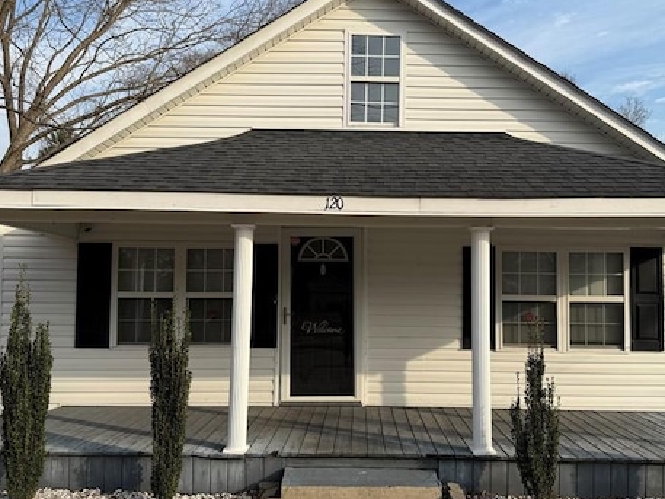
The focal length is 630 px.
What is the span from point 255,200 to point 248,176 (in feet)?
1.71

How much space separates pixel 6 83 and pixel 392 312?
1681 cm

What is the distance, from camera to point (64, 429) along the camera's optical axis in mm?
6468

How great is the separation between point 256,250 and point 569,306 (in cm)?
387

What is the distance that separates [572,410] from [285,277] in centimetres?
382

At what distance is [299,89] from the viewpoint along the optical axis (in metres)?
8.01

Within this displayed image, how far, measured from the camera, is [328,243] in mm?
7826

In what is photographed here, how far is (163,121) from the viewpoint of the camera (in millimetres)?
7908

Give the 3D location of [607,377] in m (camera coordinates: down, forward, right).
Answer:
(1.56, 7.57, 3.36)

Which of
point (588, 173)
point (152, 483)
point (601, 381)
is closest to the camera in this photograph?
point (152, 483)

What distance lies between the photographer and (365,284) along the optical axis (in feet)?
25.3

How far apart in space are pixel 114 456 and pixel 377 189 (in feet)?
10.7

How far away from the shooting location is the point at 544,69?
7.54 meters

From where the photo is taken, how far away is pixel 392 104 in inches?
316

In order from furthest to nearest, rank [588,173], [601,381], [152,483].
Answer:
[601,381] > [588,173] > [152,483]

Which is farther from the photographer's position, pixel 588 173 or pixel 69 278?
pixel 69 278

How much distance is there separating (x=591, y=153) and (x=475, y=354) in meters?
3.10

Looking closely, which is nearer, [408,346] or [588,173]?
[588,173]

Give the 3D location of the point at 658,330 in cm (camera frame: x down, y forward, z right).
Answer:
(99, 752, 396)

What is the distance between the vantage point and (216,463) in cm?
549

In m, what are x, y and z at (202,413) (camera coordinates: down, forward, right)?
(1.88, 7.30, -1.47)

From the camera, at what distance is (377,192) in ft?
17.9

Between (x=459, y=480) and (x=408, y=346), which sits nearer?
(x=459, y=480)
